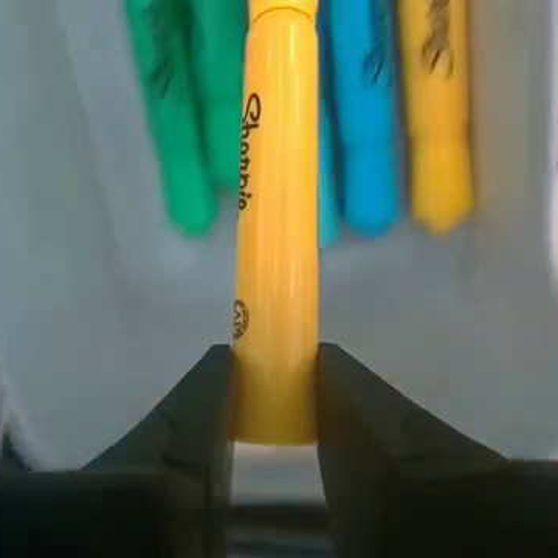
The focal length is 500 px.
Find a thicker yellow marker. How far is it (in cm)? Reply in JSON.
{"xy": [276, 307], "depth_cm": 10.0}
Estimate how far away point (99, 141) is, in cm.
18.4
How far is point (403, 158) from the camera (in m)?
0.16
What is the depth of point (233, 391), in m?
0.09
